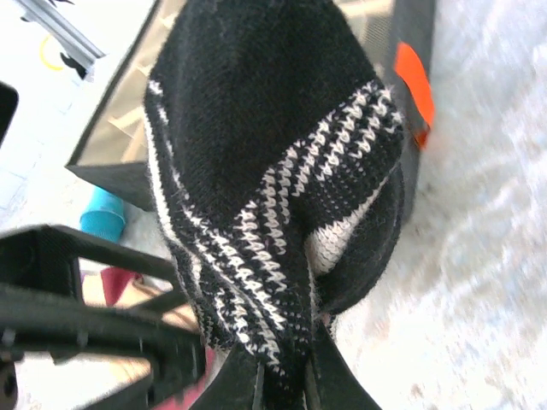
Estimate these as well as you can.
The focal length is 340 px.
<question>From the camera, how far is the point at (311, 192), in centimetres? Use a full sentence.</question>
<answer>Along the camera's viewing axis, the point at (311, 192) is 6.7 cm out.</answer>
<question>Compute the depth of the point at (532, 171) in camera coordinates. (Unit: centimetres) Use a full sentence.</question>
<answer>Measured from the camera, the point at (532, 171) is 23.0 cm away.</answer>
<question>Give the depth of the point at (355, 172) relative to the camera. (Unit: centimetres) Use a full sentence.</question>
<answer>Along the camera's viewing axis, the point at (355, 172) is 6.6 cm out.</answer>
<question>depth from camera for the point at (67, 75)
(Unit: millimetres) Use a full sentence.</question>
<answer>In camera coordinates, the point at (67, 75) has a depth of 755 mm.</answer>
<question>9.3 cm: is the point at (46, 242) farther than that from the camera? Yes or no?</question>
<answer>Yes.</answer>
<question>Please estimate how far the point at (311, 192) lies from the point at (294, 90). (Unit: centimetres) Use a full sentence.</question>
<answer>Between the point at (311, 192) and the point at (294, 90), the distance is 2.0 cm.</answer>
